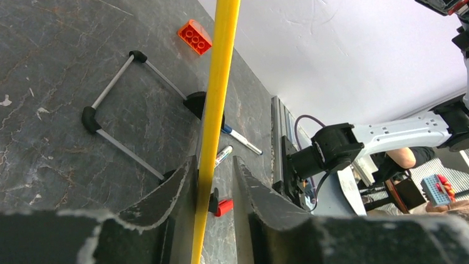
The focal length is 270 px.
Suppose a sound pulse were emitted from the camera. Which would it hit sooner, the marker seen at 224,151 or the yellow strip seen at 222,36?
The yellow strip.
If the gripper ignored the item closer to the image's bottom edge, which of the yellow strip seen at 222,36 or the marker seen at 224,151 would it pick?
The yellow strip.
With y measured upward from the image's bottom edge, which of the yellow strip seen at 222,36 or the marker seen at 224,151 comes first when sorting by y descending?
The yellow strip.
